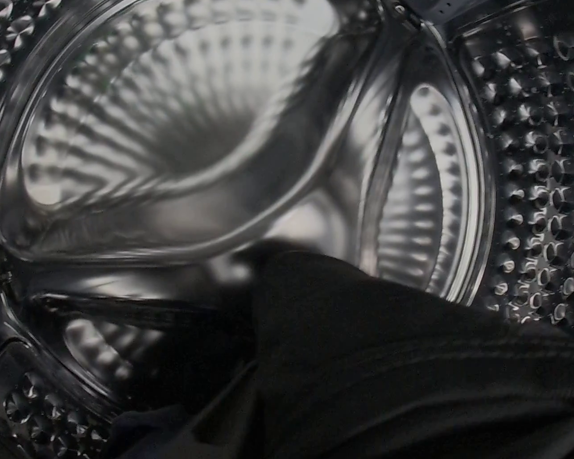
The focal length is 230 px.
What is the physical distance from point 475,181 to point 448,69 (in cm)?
13.0

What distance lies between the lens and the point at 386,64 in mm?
152

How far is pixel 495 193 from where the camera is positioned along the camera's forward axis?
208 mm

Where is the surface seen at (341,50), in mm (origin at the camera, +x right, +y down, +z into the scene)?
(40, -135, 146)

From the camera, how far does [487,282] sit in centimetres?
22.2

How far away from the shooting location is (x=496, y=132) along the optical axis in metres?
0.184

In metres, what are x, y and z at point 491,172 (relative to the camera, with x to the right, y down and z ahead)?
(0.234, -0.068, 0.206)

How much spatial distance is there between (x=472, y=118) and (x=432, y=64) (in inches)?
3.04

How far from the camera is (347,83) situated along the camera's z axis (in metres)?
0.144

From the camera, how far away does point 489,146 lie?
0.198 metres

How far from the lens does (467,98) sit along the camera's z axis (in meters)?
0.189

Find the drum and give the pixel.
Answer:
[554,163]

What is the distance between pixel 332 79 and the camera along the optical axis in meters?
0.144

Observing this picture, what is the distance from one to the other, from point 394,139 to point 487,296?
229 mm
